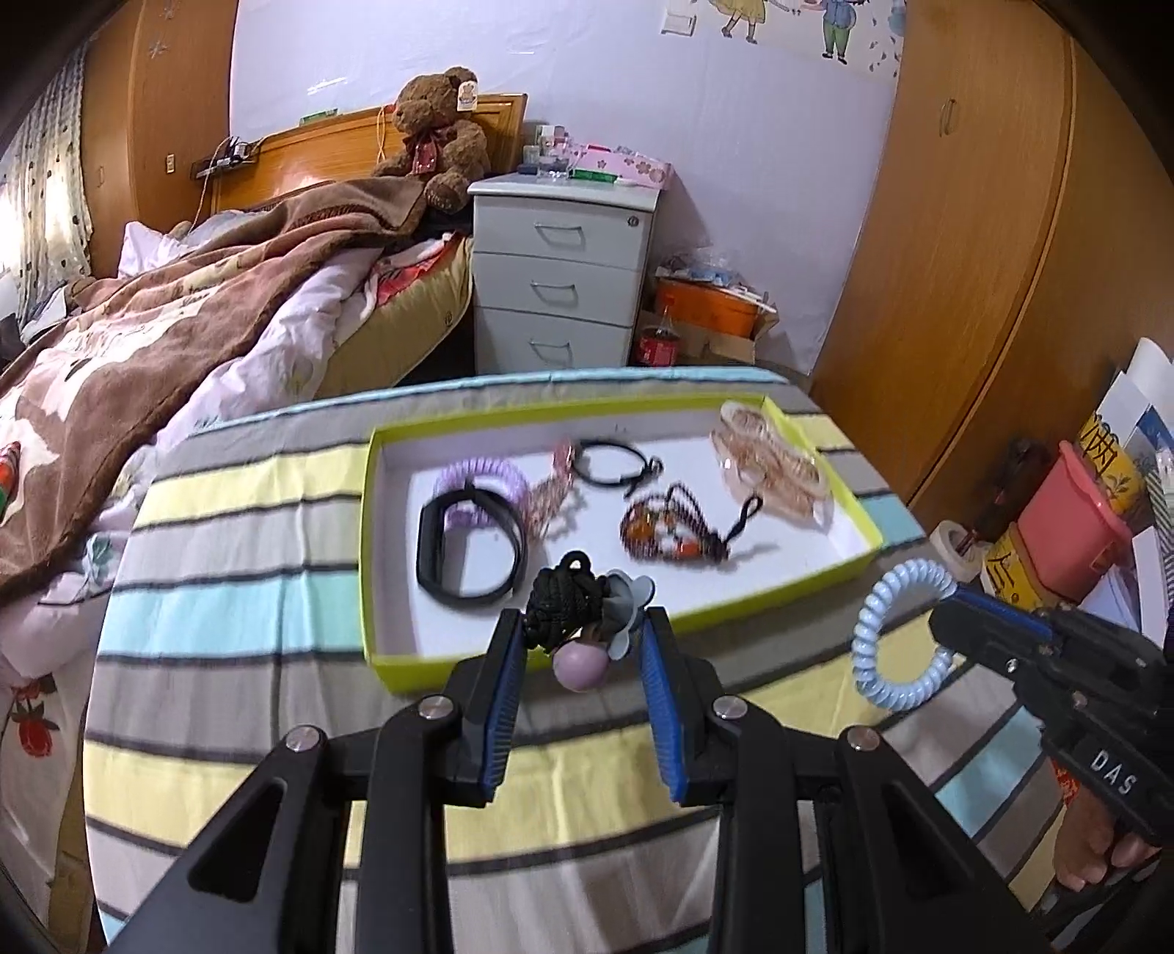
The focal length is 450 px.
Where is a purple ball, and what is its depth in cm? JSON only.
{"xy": [580, 664], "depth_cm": 10.9}
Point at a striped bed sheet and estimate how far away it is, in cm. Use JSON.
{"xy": [230, 634], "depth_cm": 17.7}
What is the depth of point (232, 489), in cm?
24.3
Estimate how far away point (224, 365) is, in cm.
44.0
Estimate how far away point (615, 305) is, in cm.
94.6
